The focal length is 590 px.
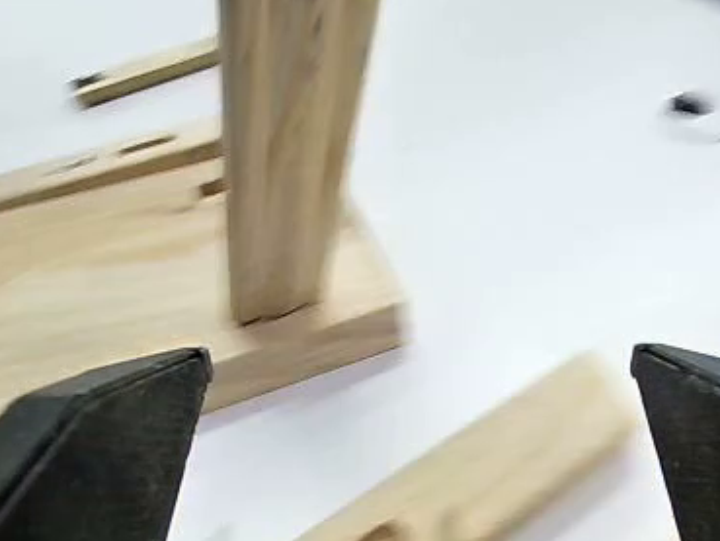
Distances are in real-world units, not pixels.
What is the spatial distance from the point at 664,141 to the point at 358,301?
0.773ft

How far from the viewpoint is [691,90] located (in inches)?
15.40

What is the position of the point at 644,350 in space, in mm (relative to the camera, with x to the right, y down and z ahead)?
(47, 13, 94)

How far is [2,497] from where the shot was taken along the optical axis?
5.9 centimetres

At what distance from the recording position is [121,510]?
0.075 meters

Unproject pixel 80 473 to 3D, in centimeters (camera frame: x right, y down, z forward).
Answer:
(-3.2, 2.3, 6.8)

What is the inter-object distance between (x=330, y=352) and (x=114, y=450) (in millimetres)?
168

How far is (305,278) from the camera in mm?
232

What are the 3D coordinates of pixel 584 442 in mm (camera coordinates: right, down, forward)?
(75, 57, 188)

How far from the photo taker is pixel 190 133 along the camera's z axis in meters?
0.369

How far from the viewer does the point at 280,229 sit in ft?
0.698

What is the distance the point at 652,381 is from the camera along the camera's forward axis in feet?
0.296

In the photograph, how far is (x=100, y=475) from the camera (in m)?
0.071

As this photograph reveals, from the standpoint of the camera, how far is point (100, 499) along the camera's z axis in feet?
0.233
